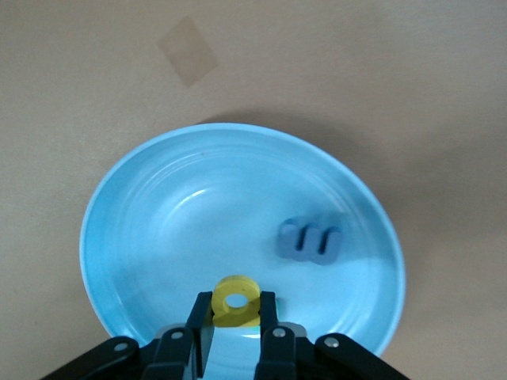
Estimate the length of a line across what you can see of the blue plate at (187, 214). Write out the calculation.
Actual size ≈ 18.2 cm
Opposite edges: (81, 230), (398, 242)
Size in pixels = √((398 − 81)² + (242 − 230)²) = 317 px
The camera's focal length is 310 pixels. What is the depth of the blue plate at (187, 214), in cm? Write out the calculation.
Depth = focal length × actual size ÷ size in pixels = 310 × 18.2 ÷ 317 = 17.8 cm
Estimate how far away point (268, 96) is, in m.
0.169
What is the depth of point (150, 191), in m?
0.189
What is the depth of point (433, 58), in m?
0.153
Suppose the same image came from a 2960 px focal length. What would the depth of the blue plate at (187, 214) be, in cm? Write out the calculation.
Depth = focal length × actual size ÷ size in pixels = 2960 × 18.2 ÷ 317 = 169.9 cm
